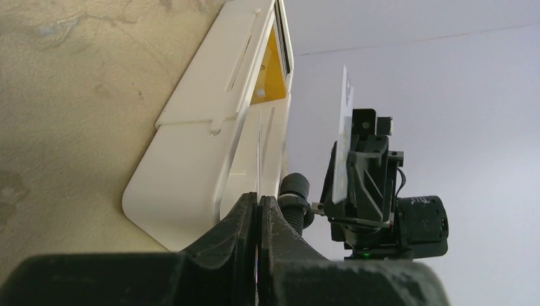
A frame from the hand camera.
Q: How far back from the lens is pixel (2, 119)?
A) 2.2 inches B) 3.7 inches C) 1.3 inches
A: B
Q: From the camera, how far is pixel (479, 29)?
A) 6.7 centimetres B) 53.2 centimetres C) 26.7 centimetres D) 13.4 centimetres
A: B
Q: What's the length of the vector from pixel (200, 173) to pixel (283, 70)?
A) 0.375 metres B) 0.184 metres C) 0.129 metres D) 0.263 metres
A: B
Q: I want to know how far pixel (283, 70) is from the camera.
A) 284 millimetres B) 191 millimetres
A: A
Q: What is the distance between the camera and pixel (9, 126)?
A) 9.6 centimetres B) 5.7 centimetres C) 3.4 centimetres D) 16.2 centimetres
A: A
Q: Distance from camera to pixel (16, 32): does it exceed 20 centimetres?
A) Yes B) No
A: B
